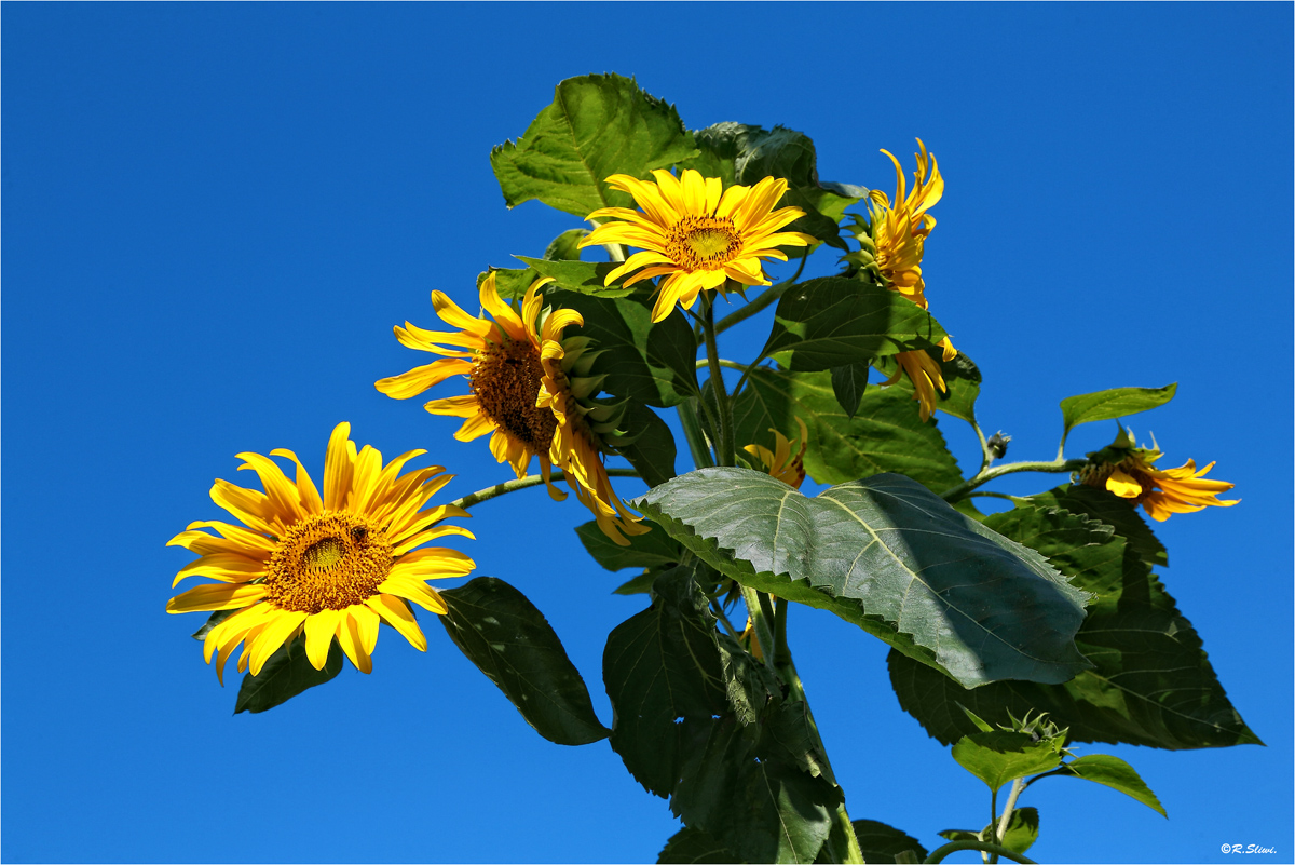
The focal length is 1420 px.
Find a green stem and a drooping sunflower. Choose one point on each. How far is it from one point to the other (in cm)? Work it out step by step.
Green stem: at (523, 486), depth: about 71.3 cm
Drooping sunflower: at (322, 556), depth: about 67.3 cm
Difference across the image: about 9.7 cm
Depth difference = 71.3 - 67.3 = 4.0 cm
Straight-line distance = sqrt(difference across the image^2 + depth difference^2) = sqrt(9.7^2 + 4.0^2) = 10.5 cm
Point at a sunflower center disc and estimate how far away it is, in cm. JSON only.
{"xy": [328, 564], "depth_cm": 66.9}
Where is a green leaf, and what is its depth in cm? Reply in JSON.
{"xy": [885, 569], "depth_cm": 58.4}
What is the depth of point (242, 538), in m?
0.670
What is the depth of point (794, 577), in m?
0.567
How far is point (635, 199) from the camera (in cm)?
70.7
